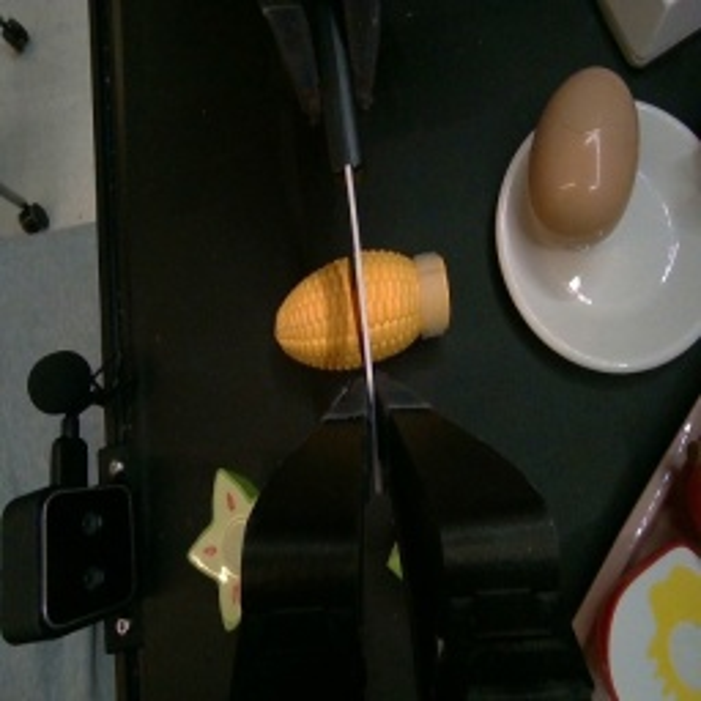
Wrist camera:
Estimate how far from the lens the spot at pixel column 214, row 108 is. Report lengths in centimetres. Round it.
25 centimetres.
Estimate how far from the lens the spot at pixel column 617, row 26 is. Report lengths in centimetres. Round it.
23 centimetres.
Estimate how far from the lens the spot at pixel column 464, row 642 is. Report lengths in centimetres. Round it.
7 centimetres.
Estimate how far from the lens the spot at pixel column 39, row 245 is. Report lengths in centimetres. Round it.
42 centimetres.
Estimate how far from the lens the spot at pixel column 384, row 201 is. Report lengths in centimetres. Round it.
23 centimetres.
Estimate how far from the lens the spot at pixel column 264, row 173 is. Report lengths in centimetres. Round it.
24 centimetres.
